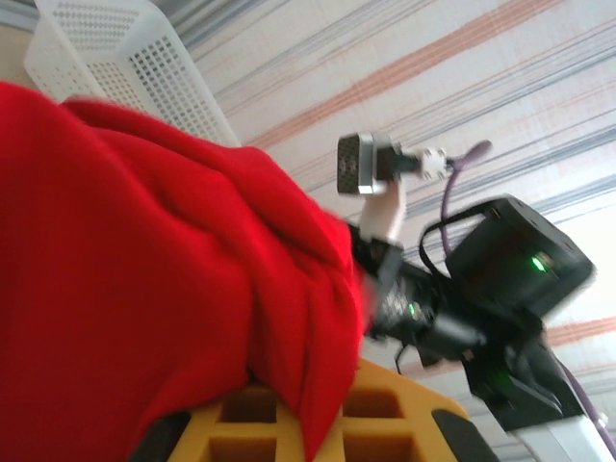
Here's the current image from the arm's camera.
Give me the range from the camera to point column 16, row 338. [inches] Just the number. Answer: 2.9
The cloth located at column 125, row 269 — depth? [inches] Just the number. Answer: 2.8
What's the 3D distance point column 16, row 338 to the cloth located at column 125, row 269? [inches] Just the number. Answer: 1.1
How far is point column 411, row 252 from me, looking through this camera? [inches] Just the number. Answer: 27.0
